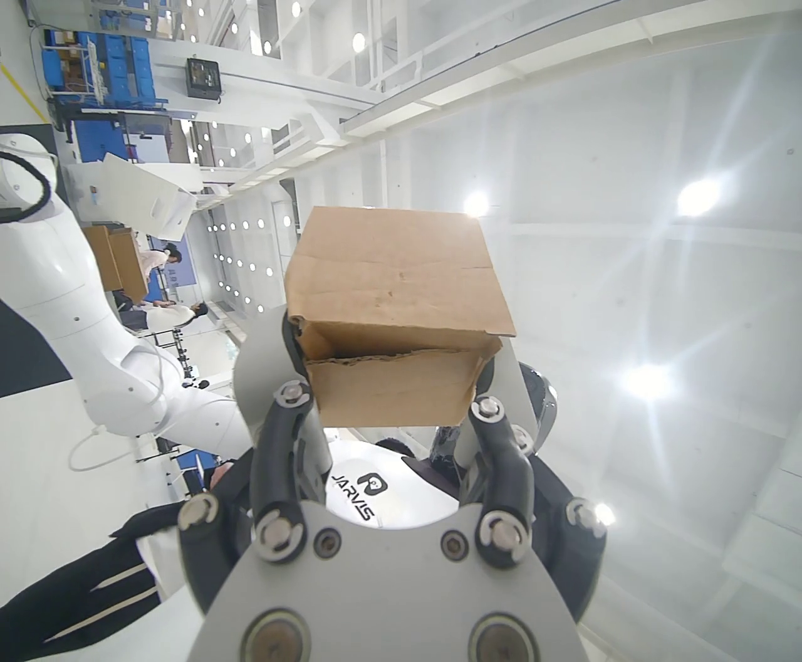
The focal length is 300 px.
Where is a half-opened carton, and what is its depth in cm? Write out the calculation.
Pixel: (396, 306)
Edges: (289, 317), (510, 317)
Apparent span = 510 - 289 = 221 px
Physical span ≈ 7.5 cm
Depth = focal length · physical span / apparent span = 300 · 7.5 / 221 = 10.2 cm
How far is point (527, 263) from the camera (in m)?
5.31
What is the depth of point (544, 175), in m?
4.75
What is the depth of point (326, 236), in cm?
12.5
